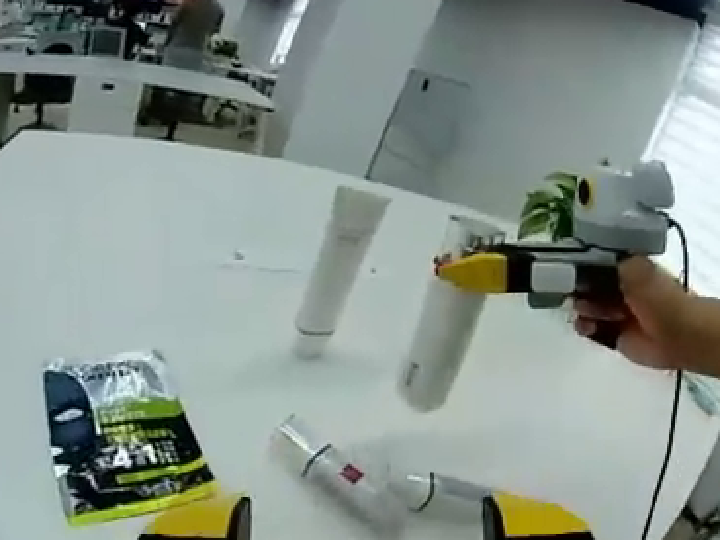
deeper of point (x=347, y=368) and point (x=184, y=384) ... Point (x=347, y=368).
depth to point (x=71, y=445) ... 9 in.
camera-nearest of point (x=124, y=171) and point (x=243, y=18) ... Point (x=124, y=171).
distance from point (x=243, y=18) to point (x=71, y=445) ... 236 in.
